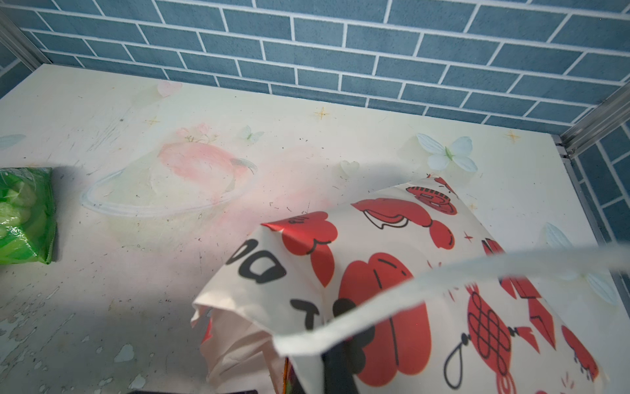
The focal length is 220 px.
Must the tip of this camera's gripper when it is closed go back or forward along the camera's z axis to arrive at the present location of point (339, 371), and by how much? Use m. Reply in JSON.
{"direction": "back", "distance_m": 0.027}

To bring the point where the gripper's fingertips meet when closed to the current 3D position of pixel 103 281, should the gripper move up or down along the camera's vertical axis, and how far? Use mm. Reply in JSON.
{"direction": "down", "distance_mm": 40}

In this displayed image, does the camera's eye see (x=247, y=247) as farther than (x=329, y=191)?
No

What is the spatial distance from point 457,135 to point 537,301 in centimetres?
35.4

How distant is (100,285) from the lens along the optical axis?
284 millimetres

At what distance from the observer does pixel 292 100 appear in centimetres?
45.5

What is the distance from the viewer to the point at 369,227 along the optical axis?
141 millimetres

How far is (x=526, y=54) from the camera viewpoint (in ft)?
1.19

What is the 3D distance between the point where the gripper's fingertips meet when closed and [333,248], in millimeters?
40

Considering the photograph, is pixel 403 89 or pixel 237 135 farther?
pixel 403 89

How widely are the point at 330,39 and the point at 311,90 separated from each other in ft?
0.32

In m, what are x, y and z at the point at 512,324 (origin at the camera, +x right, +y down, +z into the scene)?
(0.117, 0.067, 0.135)

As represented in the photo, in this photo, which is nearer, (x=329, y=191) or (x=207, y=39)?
(x=329, y=191)

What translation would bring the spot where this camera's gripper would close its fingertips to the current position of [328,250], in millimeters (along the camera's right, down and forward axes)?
(5, -28, 25)

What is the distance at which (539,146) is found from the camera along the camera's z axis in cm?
42.4

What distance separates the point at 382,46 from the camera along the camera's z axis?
38.4 centimetres

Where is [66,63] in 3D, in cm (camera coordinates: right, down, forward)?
(-59.3, -31.3, 51.9)

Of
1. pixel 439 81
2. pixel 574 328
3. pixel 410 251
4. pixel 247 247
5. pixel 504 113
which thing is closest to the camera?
pixel 247 247

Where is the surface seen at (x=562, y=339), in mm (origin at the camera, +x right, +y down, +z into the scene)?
(159, 81, 144)

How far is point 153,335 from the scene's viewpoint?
0.26 meters

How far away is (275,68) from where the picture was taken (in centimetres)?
44.3

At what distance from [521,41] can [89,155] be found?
2.382ft

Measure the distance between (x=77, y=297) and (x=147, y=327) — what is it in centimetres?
10.3

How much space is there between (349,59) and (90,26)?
51.2cm

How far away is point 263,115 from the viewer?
43.3 centimetres

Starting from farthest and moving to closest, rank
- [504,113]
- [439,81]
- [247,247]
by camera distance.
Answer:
1. [504,113]
2. [439,81]
3. [247,247]

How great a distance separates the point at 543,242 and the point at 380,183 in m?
0.26
